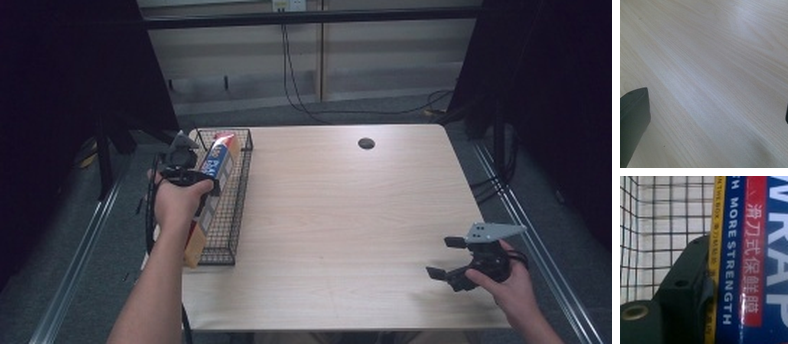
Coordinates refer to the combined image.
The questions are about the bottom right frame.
Question: Next: the spot at (783, 334) or the spot at (650, 289), which is closer to the camera?
Answer: spot at (783, 334)

Question: How far does the camera sit from the spot at (647, 336), in centimeters? A rough figure will do.
Answer: 7

Question: For this image, is the camera closer to the spot at (681, 319) or not, when compared with the spot at (654, 274)?
Answer: yes

